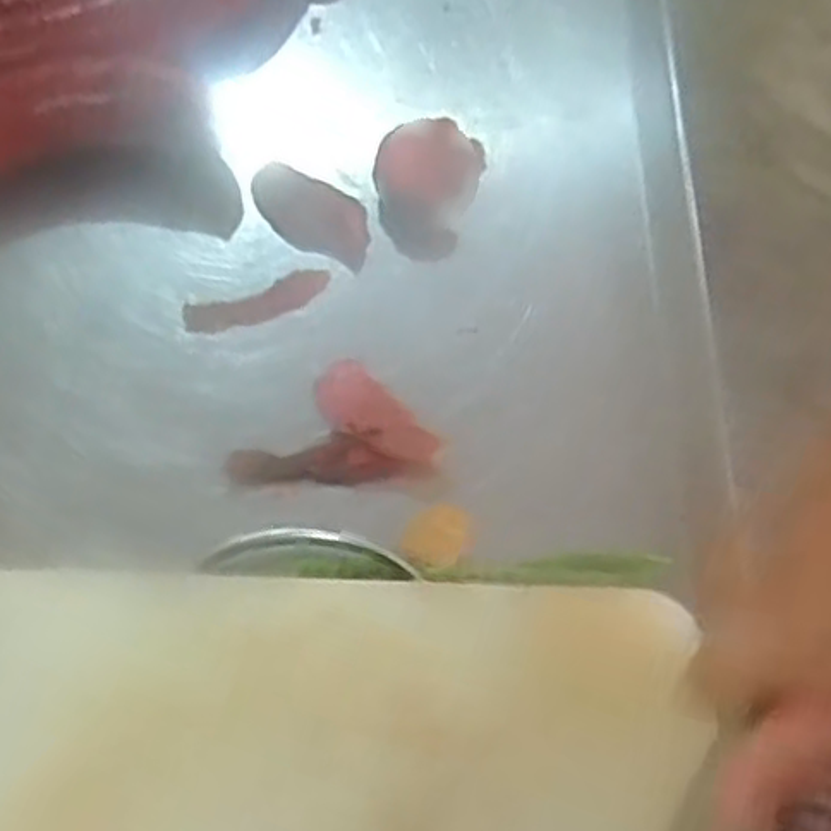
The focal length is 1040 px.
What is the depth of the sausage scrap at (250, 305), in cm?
46.0
